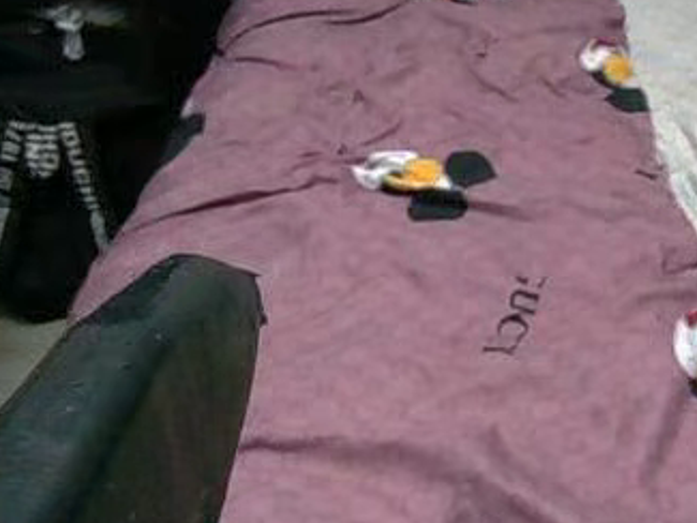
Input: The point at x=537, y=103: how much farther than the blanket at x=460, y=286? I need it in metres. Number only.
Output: 0.212
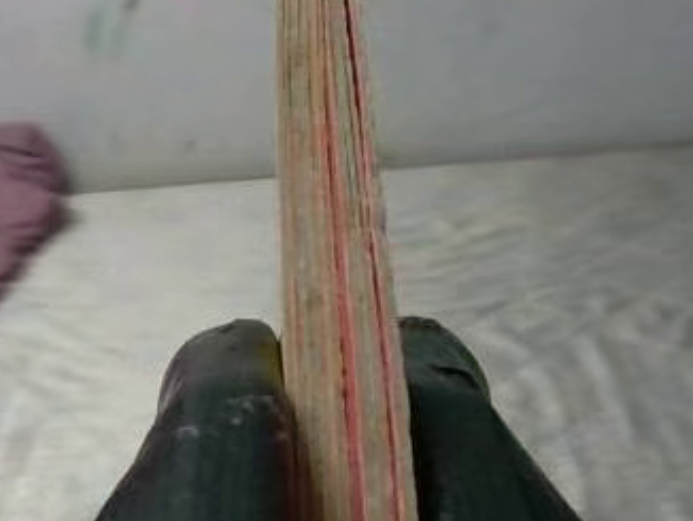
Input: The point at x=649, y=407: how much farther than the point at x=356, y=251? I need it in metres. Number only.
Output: 0.713
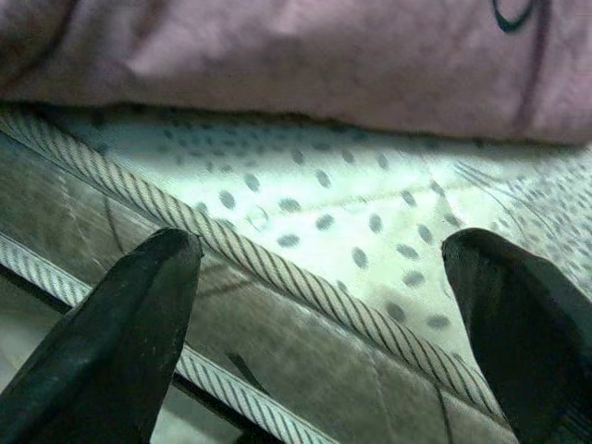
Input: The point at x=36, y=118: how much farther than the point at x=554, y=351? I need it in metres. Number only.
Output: 0.070
